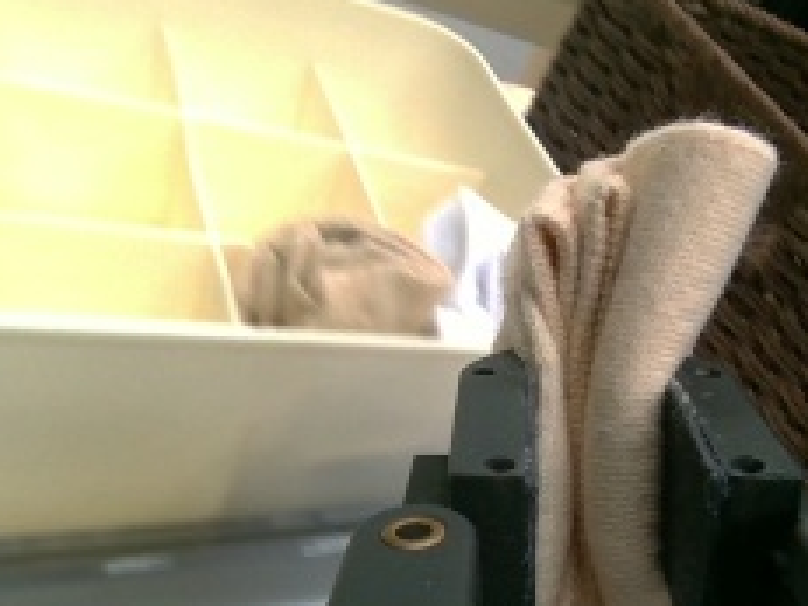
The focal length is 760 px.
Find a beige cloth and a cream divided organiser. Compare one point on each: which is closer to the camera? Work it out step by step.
Beige cloth: pixel (341, 274), depth ≈ 18.6 cm
Cream divided organiser: pixel (47, 145), depth ≈ 23.5 cm
Depths: 18.6 < 23.5
Closer: beige cloth
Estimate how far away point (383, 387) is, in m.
0.18
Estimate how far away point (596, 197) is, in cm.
9.7
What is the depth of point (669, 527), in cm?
9.4
